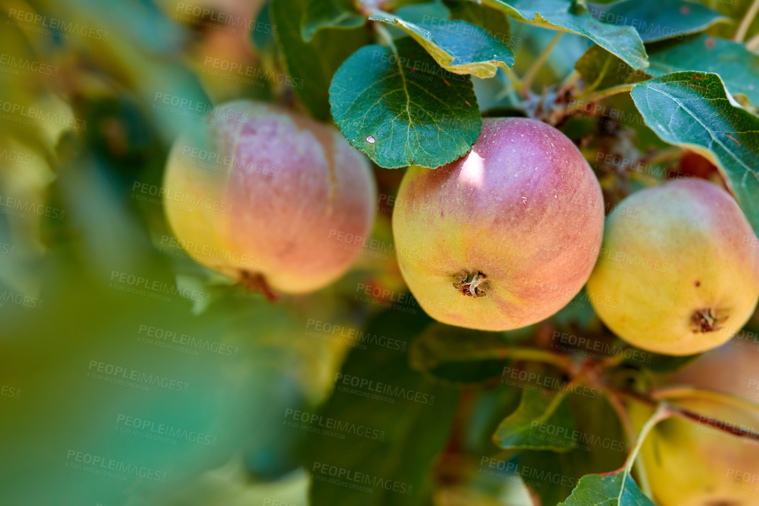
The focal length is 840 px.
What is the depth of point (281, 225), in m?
0.317
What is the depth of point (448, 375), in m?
0.359
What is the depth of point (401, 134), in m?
0.267
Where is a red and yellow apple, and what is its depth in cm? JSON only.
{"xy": [500, 227], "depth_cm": 25.5}
